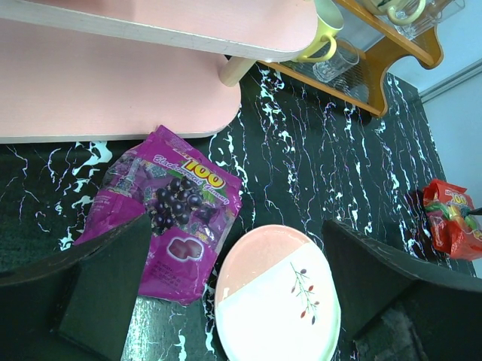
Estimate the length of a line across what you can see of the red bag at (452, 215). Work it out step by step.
True span ≈ 17.9 cm
Edges: (444, 181), (462, 258)
Span in the image = √((462 − 444)² + (258 − 181)²) = 79 px
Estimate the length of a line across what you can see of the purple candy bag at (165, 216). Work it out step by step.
True span ≈ 13.5 cm
Edges: (101, 188), (223, 242)
Span in the image = √((223 − 101)² + (242 − 188)²) = 133 px
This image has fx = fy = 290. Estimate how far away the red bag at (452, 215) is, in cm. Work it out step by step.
Distance from the camera = focal length × true span ÷ span in the image = 290 × 17.9 ÷ 79 = 65.7 cm
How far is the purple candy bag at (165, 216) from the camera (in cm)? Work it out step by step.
Distance from the camera = focal length × true span ÷ span in the image = 290 × 13.5 ÷ 133 = 29.4 cm
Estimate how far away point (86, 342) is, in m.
0.083
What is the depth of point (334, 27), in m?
0.513
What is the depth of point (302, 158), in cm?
52.2
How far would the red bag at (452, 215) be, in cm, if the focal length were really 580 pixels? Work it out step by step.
Distance from the camera = focal length × true span ÷ span in the image = 580 × 17.9 ÷ 79 = 131.4 cm
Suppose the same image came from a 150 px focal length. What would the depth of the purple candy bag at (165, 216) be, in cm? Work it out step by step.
Distance from the camera = focal length × true span ÷ span in the image = 150 × 13.5 ÷ 133 = 15.2 cm
